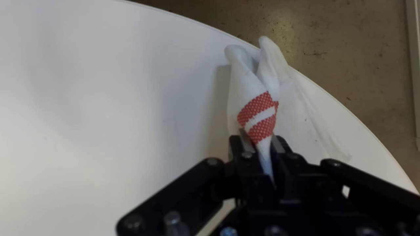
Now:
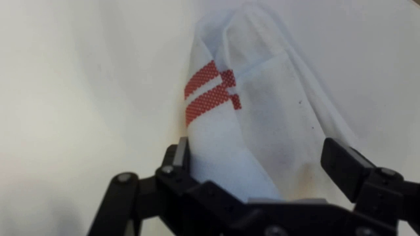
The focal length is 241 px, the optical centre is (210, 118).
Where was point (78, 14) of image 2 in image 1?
[26, 88]
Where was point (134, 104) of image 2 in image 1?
[82, 174]
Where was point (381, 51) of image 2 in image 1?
[301, 120]
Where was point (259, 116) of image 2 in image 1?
hidden
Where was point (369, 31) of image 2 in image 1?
[291, 105]
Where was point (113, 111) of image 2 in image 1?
[58, 183]
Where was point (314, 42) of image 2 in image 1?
hidden
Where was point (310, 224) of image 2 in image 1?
on the gripper
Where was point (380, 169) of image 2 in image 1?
on the gripper
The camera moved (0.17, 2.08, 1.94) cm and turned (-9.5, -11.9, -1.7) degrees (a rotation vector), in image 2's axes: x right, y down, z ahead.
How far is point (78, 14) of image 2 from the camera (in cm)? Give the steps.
Match in image 1: (26, 88)
Lens distortion: small
With the camera's turn undone = (26, 88) rotated by (9.5, 11.9, 1.7) degrees = (92, 48)
Parallax in y = 48 - 14 = 34 px
Pixels from centre = 48 - 118 = -70 px
Depth = (focal length × move down - pixels from centre × move ahead) / parallax = (241 × 2.08 - (-70) × 1.94) / 34 = (501.28 - (-135.8)) / 34 = 637.08 / 34 = 18.7 cm
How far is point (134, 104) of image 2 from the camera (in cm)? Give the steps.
Match in image 1: (82, 174)
Lens distortion: small
With the camera's turn undone = (82, 174) rotated by (9.5, 11.9, 1.7) degrees = (142, 127)
Parallax in y = 127 - 104 = 23 px
Pixels from centre = 127 - 118 = 9 px
Depth = (focal length × move down - pixels from centre × move ahead) / parallax = (241 × 2.08 - 9 × 1.94) / 23 = (501.28 - 17.46) / 23 = 483.82 / 23 = 21.0 cm
